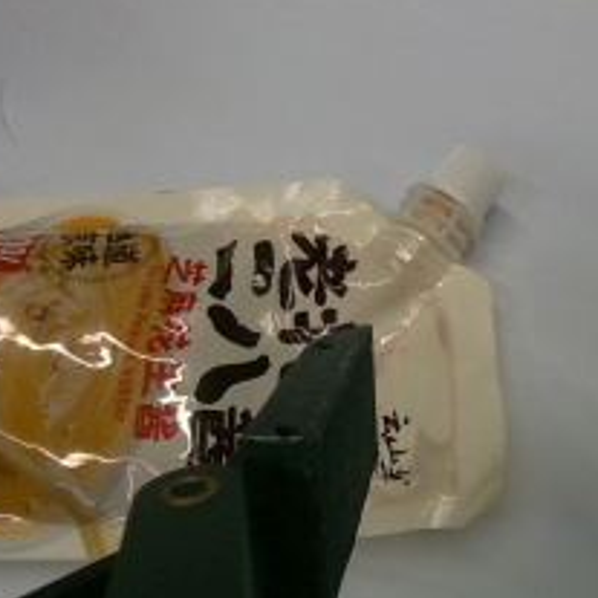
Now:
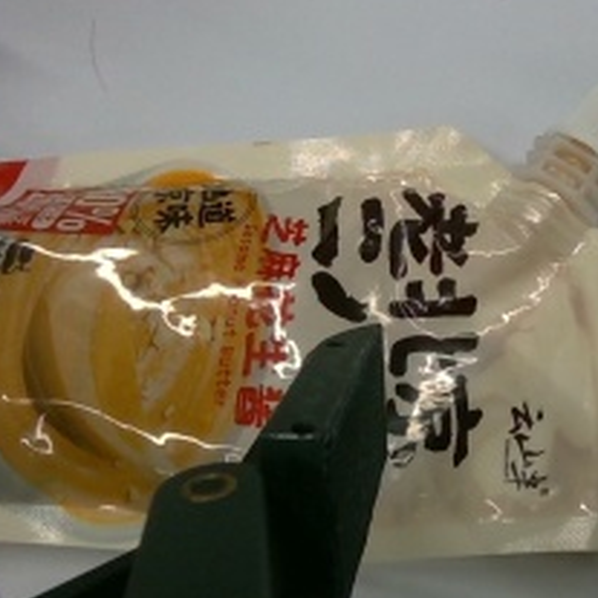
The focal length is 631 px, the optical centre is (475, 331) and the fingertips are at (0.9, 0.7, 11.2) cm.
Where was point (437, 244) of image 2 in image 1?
[321, 279]
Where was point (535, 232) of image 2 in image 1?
[406, 267]
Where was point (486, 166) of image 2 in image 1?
[366, 212]
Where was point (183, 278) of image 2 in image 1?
[88, 311]
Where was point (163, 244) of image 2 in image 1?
[69, 280]
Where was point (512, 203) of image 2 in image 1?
[387, 244]
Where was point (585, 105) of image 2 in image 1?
[448, 162]
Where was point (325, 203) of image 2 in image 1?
[222, 246]
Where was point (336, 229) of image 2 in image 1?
[231, 268]
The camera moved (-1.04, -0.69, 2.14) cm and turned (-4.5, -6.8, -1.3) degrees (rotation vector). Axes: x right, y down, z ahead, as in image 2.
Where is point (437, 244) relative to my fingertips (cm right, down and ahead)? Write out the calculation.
Match in image 1: (321, 279)
Lens distortion: small
Corrected for the turn = (321, 279) rotated by (4.5, 6.8, 1.3) degrees = (399, 228)
Disparity in x = 399 - 437 = -38 px
Pixels from centre = 399 - 475 = -76 px
Depth = (focal length × move right - pixels from centre × move ahead) / disparity = (631 × (-1.04) - (-76) × 2.14) / (-38) = (-656.24 - (-162.64)) / (-38) = -493.6 / (-38) = 13.0 cm
Right of the camera = (x - centre x) × depth / focal length = (437 - 475) × 13.0 / 631 = -0.8 cm
Down from the camera = (y - centre y) × depth / focal length = (244 - 331) × 13.0 / 631 = -1.8 cm
From the fingertips = (right, down, depth) - fingertips = (-0.8, -1.8, 13.0) - (0.9, 0.7, 11.2) = (-1.7, -2.5, 1.8) cm
Between the fingers? no
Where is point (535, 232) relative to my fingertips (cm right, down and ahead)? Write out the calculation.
Match in image 1: (406, 267)
Lens distortion: small
Corrected for the turn = (406, 267) rotated by (4.5, 6.8, 1.3) degrees = (483, 216)
Disparity in x = 483 - 535 = -52 px
Pixels from centre = 483 - 475 = 8 px
Depth = (focal length × move right - pixels from centre × move ahead) / disparity = (631 × (-1.04) - 8 × 2.14) / (-52) = (-656.24 - 17.12) / (-52) = -673.36 / (-52) = 12.9 cm
Right of the camera = (x - centre x) × depth / focal length = (535 - 475) × 12.9 / 631 = 1.2 cm
Down from the camera = (y - centre y) × depth / focal length = (232 - 331) × 12.9 / 631 = -2.0 cm
From the fingertips = (right, down, depth) - fingertips = (1.2, -2.0, 12.9) - (0.9, 0.7, 11.2) = (0.3, -2.7, 1.7) cm
Between the fingers? no
